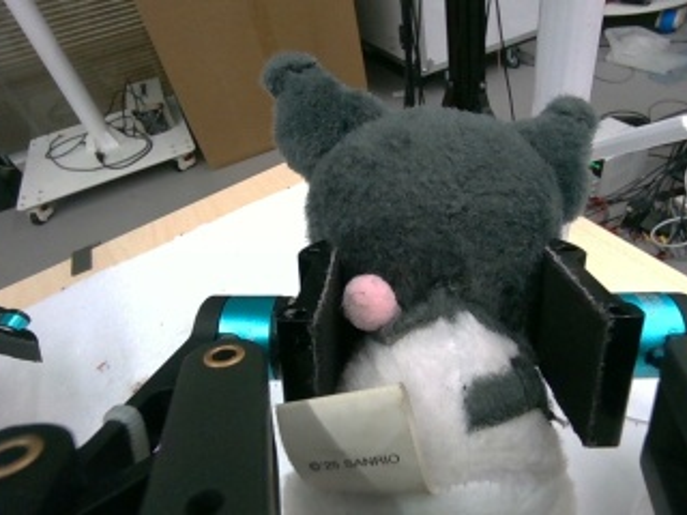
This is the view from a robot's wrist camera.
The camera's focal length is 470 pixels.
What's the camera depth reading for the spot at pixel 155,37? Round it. 1.6m.
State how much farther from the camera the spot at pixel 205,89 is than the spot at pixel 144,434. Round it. 1.7m.
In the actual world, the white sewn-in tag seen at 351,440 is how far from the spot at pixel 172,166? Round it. 2.1m.
